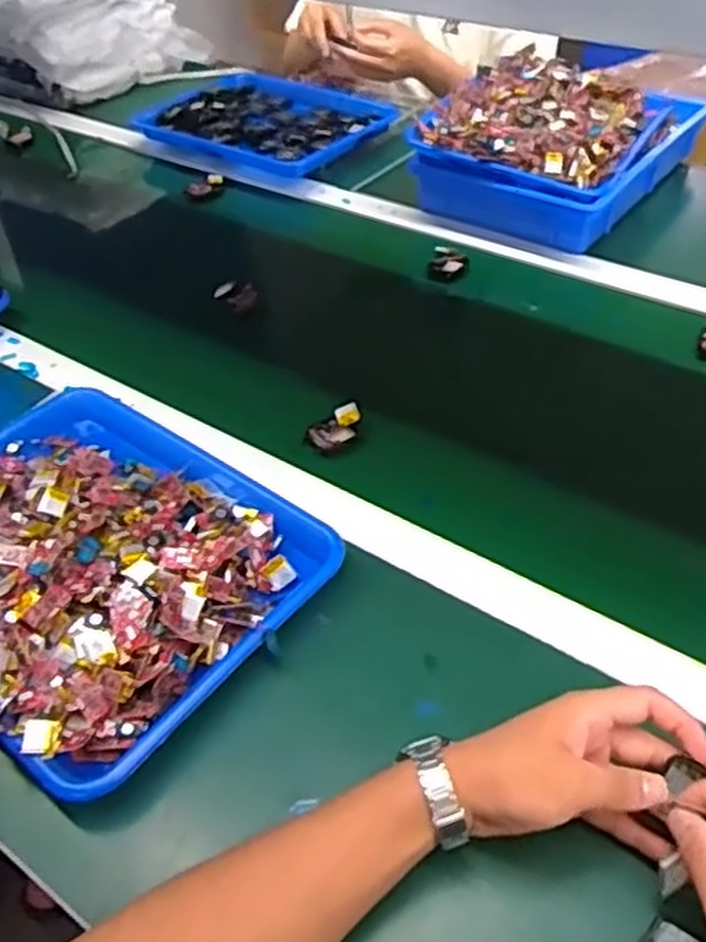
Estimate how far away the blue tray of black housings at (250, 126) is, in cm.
119.2
